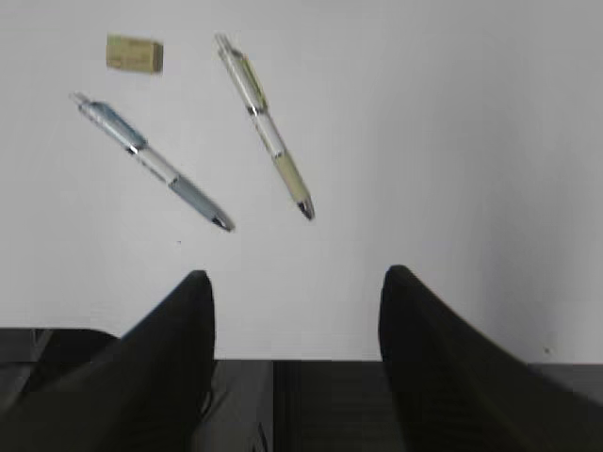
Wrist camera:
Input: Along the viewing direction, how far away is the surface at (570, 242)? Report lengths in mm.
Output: 342
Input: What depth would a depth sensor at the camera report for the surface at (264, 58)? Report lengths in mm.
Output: 320
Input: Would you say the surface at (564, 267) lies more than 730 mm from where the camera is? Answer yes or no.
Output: No.
